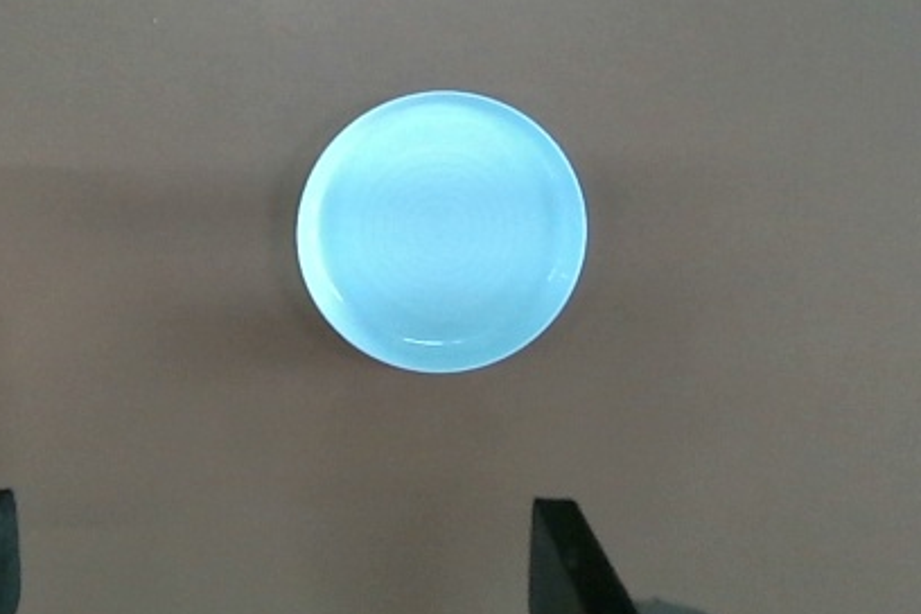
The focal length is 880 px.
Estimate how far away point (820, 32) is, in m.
0.55
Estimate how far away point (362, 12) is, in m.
0.55
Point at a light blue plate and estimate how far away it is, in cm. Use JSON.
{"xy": [441, 208], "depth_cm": 57.1}
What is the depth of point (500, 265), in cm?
57.7
